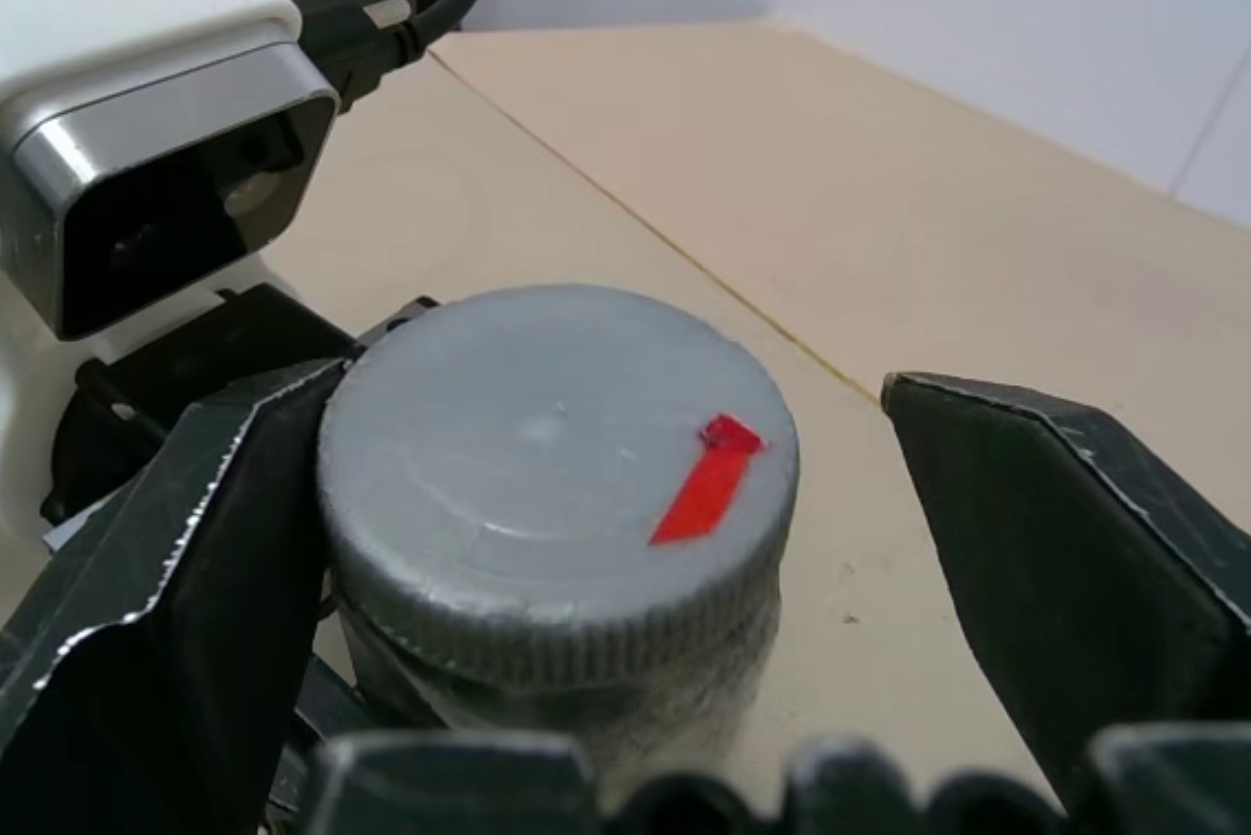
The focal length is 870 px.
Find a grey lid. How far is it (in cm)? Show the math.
Pixel: (512, 443)
Opposite edges: (320, 486), (796, 486)
Apparent size = 796 - 320 = 476 px
Real size: about 4.3 cm
Distance = focal length * real size / apparent size = 870 * 4.3 / 476 = 7.9 cm
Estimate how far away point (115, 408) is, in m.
0.138
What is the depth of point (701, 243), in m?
0.458
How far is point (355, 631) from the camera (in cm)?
7.5
